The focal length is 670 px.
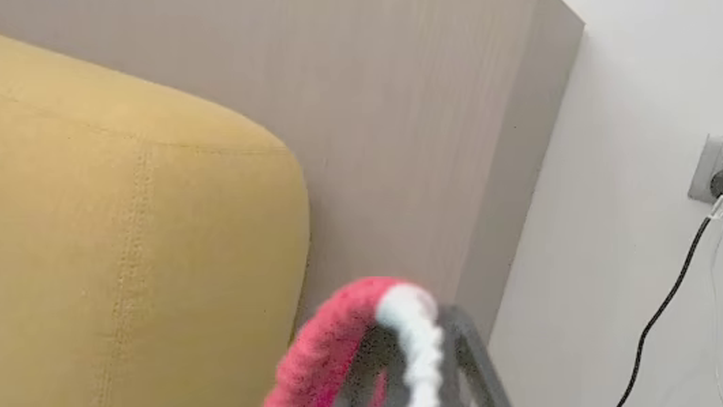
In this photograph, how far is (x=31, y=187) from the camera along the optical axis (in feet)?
2.040

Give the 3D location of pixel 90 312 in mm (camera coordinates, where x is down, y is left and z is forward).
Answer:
(100, 244, 615)

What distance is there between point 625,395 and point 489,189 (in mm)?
421

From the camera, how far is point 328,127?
0.843 m

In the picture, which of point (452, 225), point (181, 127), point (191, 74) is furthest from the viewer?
point (191, 74)

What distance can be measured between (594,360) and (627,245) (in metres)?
0.183

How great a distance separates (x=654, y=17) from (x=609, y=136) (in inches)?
7.02

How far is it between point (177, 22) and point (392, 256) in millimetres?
428

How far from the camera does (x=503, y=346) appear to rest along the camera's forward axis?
1.026 m

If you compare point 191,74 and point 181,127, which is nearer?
point 181,127

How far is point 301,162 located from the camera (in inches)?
33.95

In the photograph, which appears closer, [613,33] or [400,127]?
[400,127]

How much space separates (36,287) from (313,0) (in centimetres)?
45.8

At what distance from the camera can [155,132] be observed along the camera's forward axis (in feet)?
2.196

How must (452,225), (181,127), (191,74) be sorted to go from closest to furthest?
1. (181,127)
2. (452,225)
3. (191,74)

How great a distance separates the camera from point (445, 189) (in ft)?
2.582

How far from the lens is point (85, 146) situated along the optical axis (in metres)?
0.632

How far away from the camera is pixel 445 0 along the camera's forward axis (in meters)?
0.777

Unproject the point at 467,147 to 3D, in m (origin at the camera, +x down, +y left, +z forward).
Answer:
(-0.064, -0.124, 0.776)

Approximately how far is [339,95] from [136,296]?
0.352 m

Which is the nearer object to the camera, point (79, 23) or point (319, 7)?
point (319, 7)

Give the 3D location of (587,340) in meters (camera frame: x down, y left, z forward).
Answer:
(0.211, -0.347, 0.982)

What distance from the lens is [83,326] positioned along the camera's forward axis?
615 millimetres
